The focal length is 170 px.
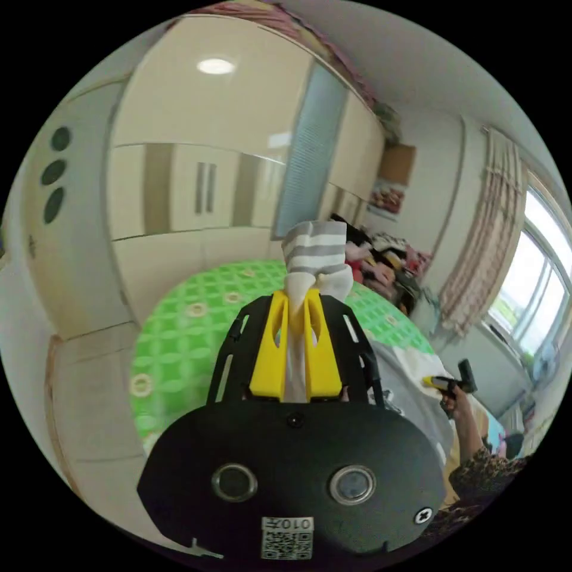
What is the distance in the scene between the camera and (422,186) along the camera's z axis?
1492mm

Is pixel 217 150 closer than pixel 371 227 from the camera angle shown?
Yes

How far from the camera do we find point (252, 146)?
71.8 centimetres

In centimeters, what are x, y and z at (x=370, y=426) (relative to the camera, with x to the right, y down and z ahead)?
(2.8, 4.5, 4.2)

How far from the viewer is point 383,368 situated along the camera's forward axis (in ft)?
1.553

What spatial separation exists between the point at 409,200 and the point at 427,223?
0.392 meters

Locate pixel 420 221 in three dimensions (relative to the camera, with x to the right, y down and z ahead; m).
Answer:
(1.709, -0.925, 1.666)

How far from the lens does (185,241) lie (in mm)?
794

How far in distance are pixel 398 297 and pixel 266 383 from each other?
2050 millimetres

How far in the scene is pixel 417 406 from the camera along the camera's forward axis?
0.356m

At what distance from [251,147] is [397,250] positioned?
1758 mm

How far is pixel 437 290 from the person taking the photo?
163.4 centimetres

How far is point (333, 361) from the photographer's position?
72 millimetres

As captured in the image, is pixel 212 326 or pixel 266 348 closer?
pixel 266 348

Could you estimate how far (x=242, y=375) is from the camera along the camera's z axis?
0.067m

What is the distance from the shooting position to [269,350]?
3.08 inches

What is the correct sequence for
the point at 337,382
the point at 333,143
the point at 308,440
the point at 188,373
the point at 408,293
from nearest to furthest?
the point at 308,440, the point at 337,382, the point at 188,373, the point at 333,143, the point at 408,293

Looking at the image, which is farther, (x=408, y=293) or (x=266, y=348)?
(x=408, y=293)

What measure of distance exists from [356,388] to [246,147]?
1091mm

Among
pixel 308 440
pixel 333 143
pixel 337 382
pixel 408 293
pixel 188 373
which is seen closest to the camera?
pixel 308 440

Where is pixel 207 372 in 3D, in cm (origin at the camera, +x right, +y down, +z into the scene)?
(-20.4, 19.8, 36.3)

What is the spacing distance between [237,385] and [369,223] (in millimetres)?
2600
